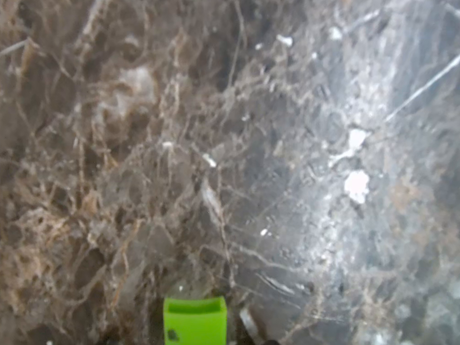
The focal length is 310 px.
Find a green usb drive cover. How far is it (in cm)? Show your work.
Position in the image: (194, 331)
Endpoints: (163, 333), (226, 331)
Span in the image = √((226 - 163)² + (333 - 331)²) = 63 px
Actual span ≈ 1.8 cm
Depth = focal length × actual span / span in the image = 310 × 1.8 / 63 = 8.9 cm
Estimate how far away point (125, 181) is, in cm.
8.9
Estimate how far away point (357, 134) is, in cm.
8.8
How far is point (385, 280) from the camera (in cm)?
9.6
